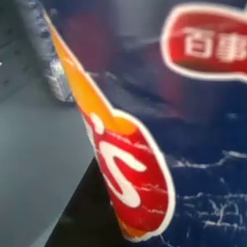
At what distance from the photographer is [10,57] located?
0.374m

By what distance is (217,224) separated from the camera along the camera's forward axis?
2.25 inches

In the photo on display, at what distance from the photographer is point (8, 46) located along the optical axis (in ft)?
1.200

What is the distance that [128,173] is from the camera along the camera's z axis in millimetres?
57

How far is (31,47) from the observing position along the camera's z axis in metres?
0.389

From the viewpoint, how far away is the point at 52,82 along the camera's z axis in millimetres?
401

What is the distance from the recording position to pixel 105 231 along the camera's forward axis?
0.077 metres

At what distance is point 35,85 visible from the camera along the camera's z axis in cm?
40.4

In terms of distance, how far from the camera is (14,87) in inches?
15.45
